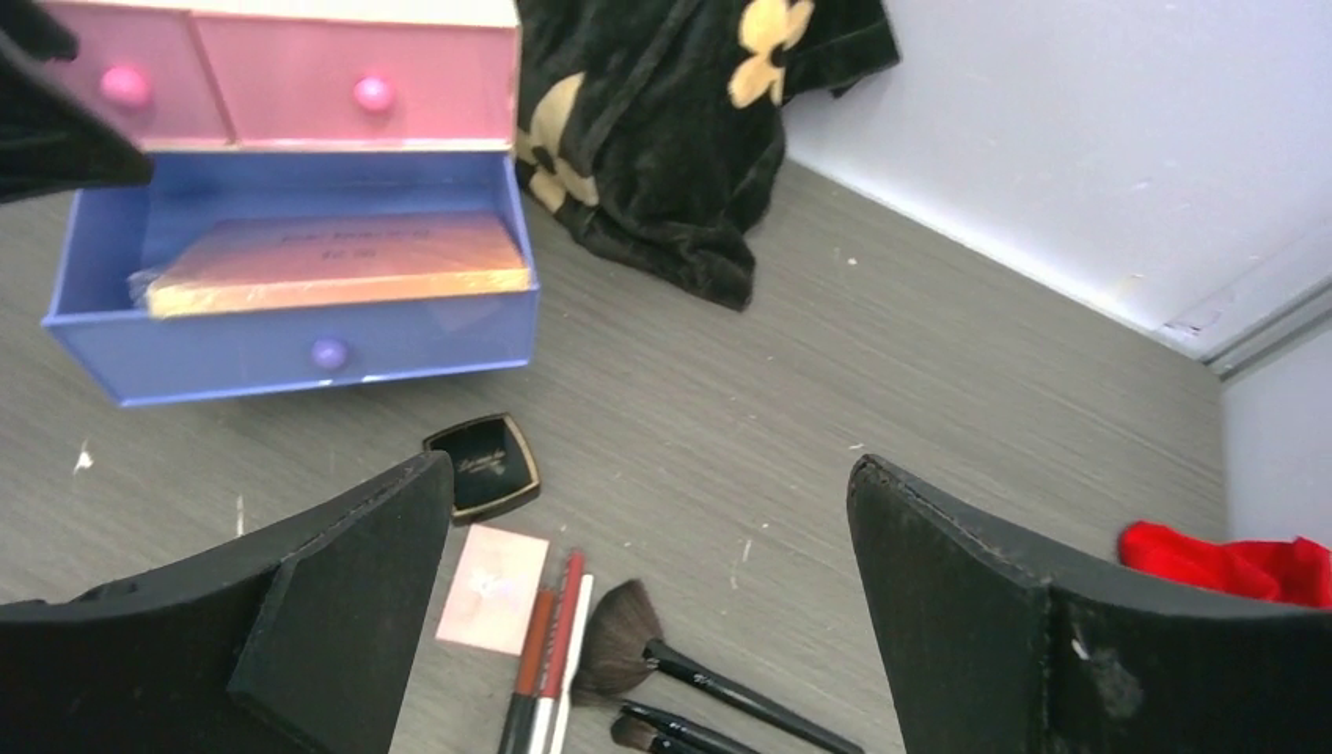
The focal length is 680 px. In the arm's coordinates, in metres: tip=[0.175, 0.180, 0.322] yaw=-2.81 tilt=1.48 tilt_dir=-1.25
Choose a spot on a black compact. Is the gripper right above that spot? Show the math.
Black compact: at (497, 478)
Spot straight below the gripper: (556, 706)
Error right in the picture ≈ -0.051 m
Error up in the picture ≈ 0.135 m
Picture right, in the arm's axes = (cos(yaw), sin(yaw)) = (cos(-2.81), sin(-2.81)) = (-0.946, -0.326)
Picture up, in the arm's axes = (-sin(yaw), cos(yaw)) = (0.326, -0.946)
Move = error right × picture right + error up × picture up = -0.051 × (-0.946, -0.326) + 0.135 × (0.326, -0.946) = (0.092, -0.111) m
Target = tip + move = (0.175, 0.180) + (0.092, -0.111) = (0.267, 0.069) m
Length of the move = √(0.092² + (-0.111)²) = 0.144 m
Lined up (within 0.02 m)? 0.144 ≥ 0.02, so no
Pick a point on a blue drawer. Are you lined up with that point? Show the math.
Blue drawer: at (289, 349)
Spot straight below the gripper: (556, 706)
Error right in the picture ≈ -0.160 m
Error up in the picture ≈ 0.147 m
Picture right, in the arm's axes = (cos(yaw), sin(yaw)) = (cos(-2.81), sin(-2.81)) = (-0.946, -0.326)
Picture up, in the arm's axes = (-sin(yaw), cos(yaw)) = (0.326, -0.946)
Move = error right × picture right + error up × picture up = -0.160 × (-0.946, -0.326) + 0.147 × (0.326, -0.946) = (0.199, -0.087) m
Target = tip + move = (0.175, 0.180) + (0.199, -0.087) = (0.374, 0.093) m
Length of the move = √(0.199² + (-0.087)²) = 0.217 m
Lined up (within 0.02 m)? 0.217 ≥ 0.02, so no
